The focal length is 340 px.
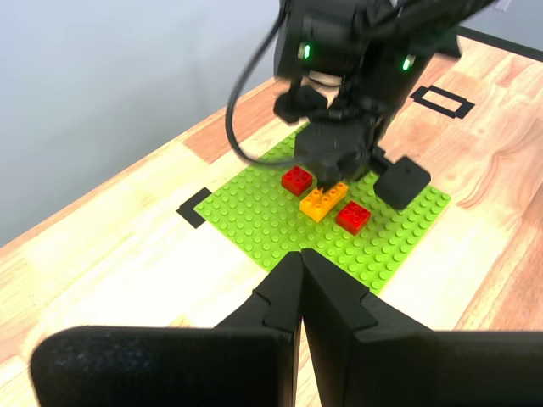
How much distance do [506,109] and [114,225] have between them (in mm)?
664

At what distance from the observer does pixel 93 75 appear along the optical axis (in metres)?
0.92

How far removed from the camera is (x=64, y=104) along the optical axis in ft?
2.94

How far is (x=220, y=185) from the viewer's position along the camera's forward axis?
1.612 ft

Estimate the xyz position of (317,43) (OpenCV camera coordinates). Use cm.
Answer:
(4.2, -13.6, 28.4)

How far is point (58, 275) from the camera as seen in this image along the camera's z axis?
1.351 ft

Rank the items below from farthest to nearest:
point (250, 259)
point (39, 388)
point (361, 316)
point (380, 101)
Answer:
1. point (250, 259)
2. point (380, 101)
3. point (361, 316)
4. point (39, 388)

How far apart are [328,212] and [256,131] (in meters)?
0.20

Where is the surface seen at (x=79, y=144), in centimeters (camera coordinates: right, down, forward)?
(-56.7, -17.4, 99.0)

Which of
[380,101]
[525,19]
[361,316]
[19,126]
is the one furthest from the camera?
[525,19]

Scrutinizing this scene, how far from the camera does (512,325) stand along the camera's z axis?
354 millimetres

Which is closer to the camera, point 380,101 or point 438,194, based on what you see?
point 380,101

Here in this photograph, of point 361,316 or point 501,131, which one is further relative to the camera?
point 501,131

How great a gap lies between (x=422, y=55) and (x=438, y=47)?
1.5 centimetres

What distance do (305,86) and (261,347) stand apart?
0.38m

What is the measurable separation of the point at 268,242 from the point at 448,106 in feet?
1.38

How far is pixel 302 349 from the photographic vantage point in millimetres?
353

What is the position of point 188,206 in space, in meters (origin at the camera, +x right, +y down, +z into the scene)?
(-0.113, 0.005, 0.470)

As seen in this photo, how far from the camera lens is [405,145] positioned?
53.0 cm

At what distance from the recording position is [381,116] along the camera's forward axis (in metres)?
0.32

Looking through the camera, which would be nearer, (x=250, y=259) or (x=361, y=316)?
(x=361, y=316)

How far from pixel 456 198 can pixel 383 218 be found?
112 mm

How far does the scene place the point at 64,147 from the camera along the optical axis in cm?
96.2
